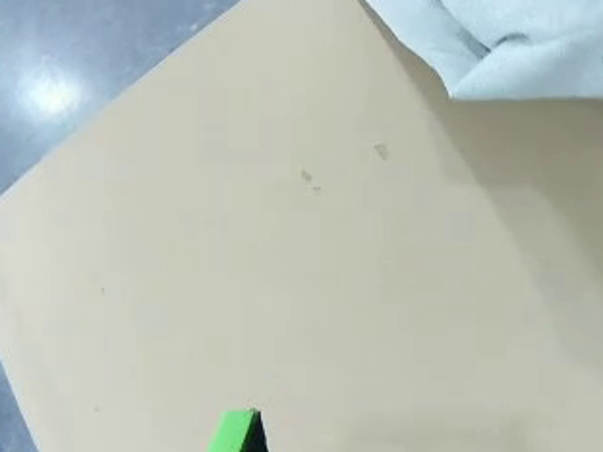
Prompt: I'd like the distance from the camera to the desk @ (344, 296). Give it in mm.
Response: 471 millimeters

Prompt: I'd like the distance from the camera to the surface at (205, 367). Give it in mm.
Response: 497 millimeters

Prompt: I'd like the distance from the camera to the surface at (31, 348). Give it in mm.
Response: 559 millimeters

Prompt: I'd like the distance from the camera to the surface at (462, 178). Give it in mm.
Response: 458 millimeters

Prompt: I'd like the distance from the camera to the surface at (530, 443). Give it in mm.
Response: 406 millimeters

